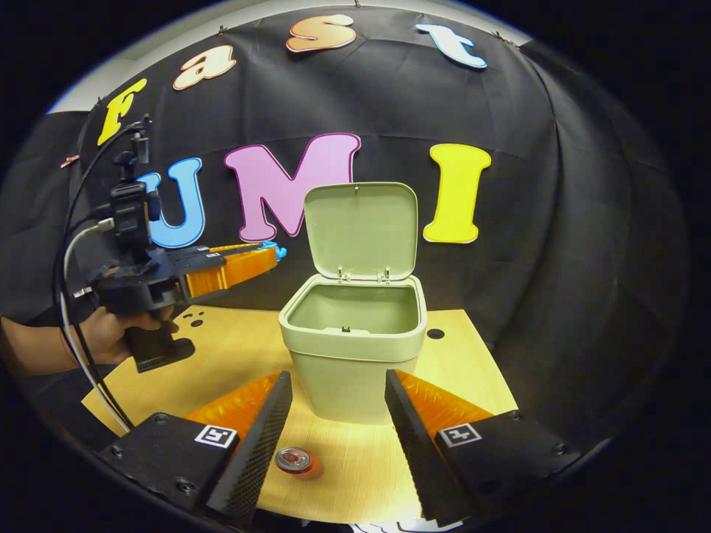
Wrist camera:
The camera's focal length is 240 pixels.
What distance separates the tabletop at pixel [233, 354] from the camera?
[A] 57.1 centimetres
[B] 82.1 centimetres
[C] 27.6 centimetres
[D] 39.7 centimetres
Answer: A
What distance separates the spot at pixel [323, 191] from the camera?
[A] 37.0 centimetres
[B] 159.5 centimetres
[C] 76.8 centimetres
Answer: A
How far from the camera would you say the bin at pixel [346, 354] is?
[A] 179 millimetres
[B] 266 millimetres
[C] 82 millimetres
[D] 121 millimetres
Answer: B
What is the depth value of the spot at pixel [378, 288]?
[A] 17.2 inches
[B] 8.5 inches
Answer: A
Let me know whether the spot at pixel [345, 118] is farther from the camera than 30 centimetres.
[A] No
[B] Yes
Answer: B
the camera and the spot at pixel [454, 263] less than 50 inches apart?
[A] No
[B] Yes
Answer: B
